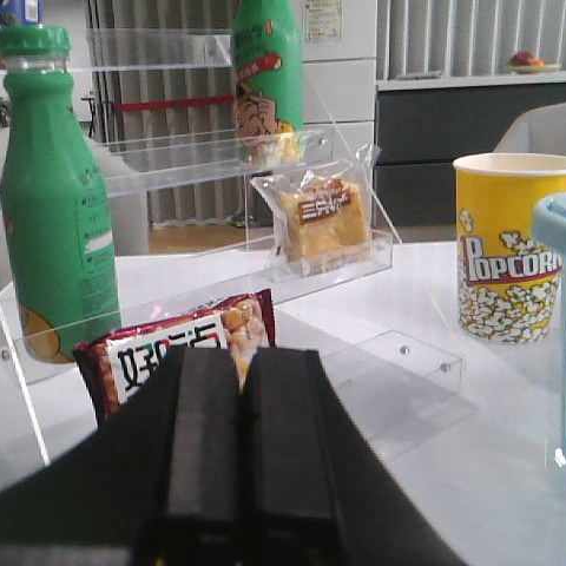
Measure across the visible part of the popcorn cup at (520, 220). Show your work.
Physical size ~ 19.9 cm
Opposite edges: (520, 153), (520, 342)
Size in pixels = 342 - 153 = 189 px
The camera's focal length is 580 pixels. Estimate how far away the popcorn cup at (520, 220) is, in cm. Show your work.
Depth = focal length * physical size / size in pixels = 580 * 19.9 / 189 = 61.1 cm
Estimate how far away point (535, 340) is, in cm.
59.3
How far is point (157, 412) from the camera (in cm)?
9.1
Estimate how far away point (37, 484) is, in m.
0.070
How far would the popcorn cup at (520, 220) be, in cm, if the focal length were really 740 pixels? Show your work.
Depth = focal length * physical size / size in pixels = 740 * 19.9 / 189 = 77.9 cm
